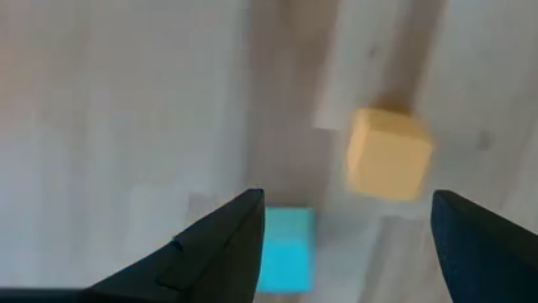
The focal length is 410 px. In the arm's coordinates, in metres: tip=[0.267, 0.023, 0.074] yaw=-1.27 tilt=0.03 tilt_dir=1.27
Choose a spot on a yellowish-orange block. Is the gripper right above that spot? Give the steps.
Yellowish-orange block: pixel (389, 152)
Going straight down, the gripper lands at: (344, 116)
Offset right in the image ~ 0.018 m
Offset up in the image ~ -0.008 m
Image right, in the arm's axes = (cos(yaw), sin(yaw)) = (cos(-1.27), sin(-1.27)) = (0.296, -0.955)
Image up, in the arm's axes = (-sin(yaw), cos(yaw)) = (0.955, 0.296)
Move = offset right * image right + offset up * image up = 0.018 * (0.296, -0.955) + (-0.008) * (0.955, 0.296) = (-0.002, -0.020) m
New position = tip + move = (0.267, 0.023) + (-0.002, -0.020) = (0.265, 0.003) m
Distance to move = sqrt((-0.002)**2 + (-0.020)**2) = 0.02010 m
Lined up (within 0.02 m)? 0.02010 >= 0.02, so no
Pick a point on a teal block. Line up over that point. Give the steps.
Teal block: pixel (287, 249)
Going straight down, the gripper lands at: (344, 116)
Offset right in the image ~ -0.026 m
Offset up in the image ~ -0.054 m
Image right, in the arm's axes = (cos(yaw), sin(yaw)) = (cos(-1.27), sin(-1.27)) = (0.296, -0.955)
Image up, in the arm's axes = (-sin(yaw), cos(yaw)) = (0.955, 0.296)
Move = offset right * image right + offset up * image up = -0.026 * (0.296, -0.955) + (-0.054) * (0.955, 0.296) = (-0.059, 0.009) m
New position = tip + move = (0.267, 0.023) + (-0.059, 0.009) = (0.208, 0.032) m
Distance to move = sqrt((-0.059)**2 + 0.009**2) = 0.060 m
Lined up before moving (within 0.02 m)? 0.060 >= 0.02, so no
